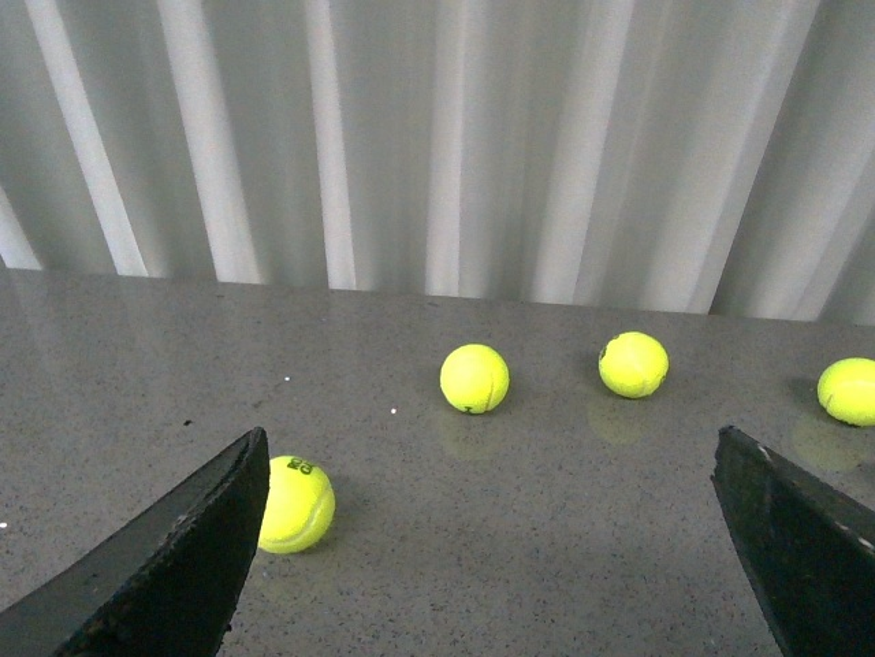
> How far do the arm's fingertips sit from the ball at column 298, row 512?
11.7 inches
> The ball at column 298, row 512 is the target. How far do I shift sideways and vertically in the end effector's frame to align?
4.0 inches left, 8.4 inches down
